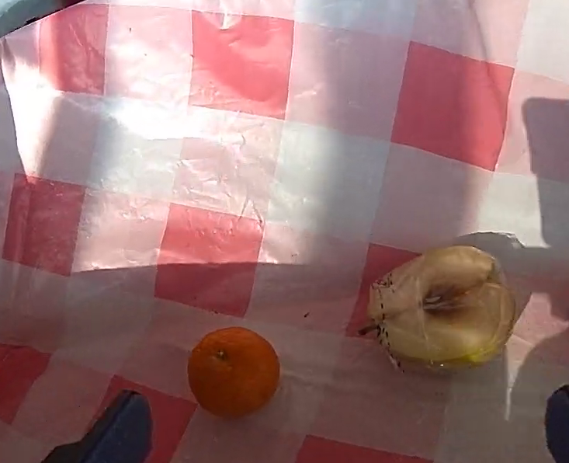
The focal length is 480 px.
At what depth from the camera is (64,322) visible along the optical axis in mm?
275

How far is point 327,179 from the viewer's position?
0.26 metres

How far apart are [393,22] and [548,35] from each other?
74 mm

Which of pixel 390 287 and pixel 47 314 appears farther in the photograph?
pixel 47 314

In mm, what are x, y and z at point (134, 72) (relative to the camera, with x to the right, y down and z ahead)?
(-88, -91, 257)

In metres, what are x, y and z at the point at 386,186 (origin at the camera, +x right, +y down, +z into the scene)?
(0.054, -0.024, 0.250)

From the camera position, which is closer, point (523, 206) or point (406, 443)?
point (406, 443)

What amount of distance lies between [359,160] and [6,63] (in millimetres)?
246

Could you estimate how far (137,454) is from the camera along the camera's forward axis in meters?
0.10

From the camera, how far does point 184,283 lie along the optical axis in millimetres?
270

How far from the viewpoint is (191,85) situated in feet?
0.83

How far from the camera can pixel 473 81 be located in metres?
0.21

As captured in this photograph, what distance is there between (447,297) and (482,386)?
4.4 cm

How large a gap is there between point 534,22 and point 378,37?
75 mm

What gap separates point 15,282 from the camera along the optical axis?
278 millimetres

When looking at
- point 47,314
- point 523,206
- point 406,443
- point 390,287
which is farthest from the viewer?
point 47,314

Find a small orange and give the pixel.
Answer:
(233, 372)

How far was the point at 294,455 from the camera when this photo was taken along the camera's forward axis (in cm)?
19.1

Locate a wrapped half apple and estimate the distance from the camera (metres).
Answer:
(443, 317), 0.190 metres
